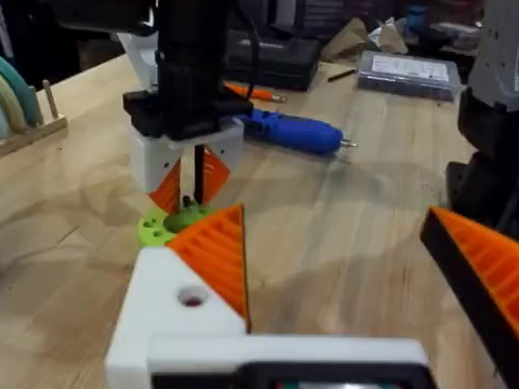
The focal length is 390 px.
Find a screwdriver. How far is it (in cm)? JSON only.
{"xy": [303, 134], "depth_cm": 55.5}
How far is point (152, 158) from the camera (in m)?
0.348
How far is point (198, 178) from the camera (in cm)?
40.4
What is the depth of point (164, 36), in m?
0.296
